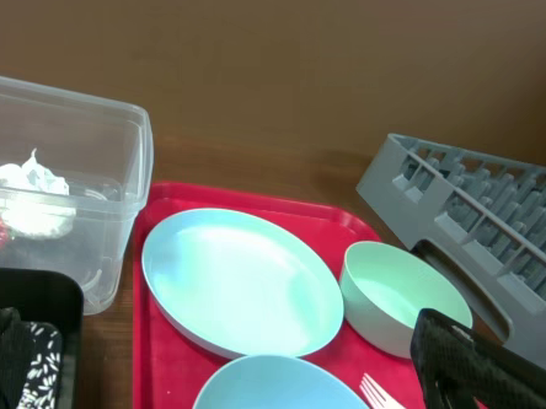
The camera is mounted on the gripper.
**The pale blue bowl at 261,382 is how far from the camera, in cm? Digits only.**
25.2

**Quick one: lateral offset from the jaws to the plate at 241,284, in cm? Digits only. Count right as positive.**
1.8

**how far forward along the approach axis is the plate at 241,284 relative to the finger tips
Use cm. Digits only.**
22.2

**The pale blue bowl at 261,382 sideways from the fingers: how far, in cm? Digits only. Positive means right.**
2.5

**How far is the pale blue bowl at 261,382 displaced vertically from the end effector's aim, in the end effector frame, in cm? Digits only. Positive means up.**
-14.9

